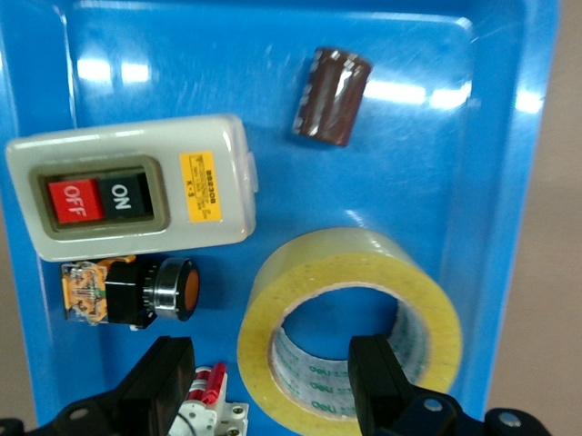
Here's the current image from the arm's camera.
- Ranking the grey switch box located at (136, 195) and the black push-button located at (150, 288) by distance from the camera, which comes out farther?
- The black push-button.
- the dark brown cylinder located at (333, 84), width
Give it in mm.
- 28 millimeters.
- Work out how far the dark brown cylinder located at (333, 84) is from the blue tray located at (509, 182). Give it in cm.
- 10.1 centimeters.
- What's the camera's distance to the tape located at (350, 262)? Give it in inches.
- 6.5 inches.
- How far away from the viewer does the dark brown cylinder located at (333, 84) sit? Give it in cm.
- 16.7 centimeters.
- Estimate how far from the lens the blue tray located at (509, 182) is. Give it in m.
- 0.175 meters.
